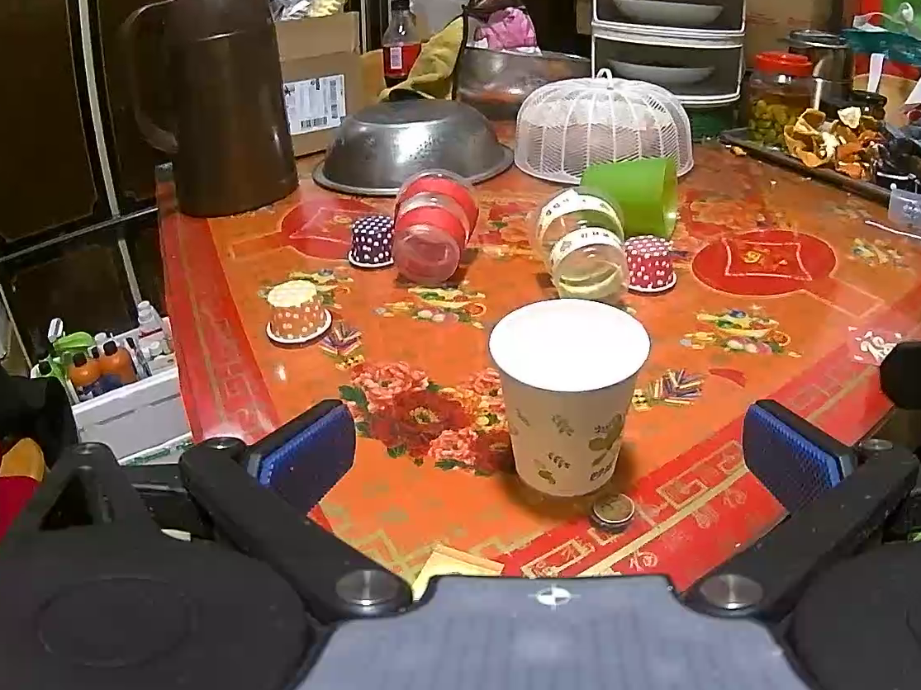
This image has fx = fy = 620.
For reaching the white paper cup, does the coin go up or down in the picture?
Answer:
Up
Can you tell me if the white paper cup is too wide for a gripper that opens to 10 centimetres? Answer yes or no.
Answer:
No
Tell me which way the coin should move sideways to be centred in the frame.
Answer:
Left
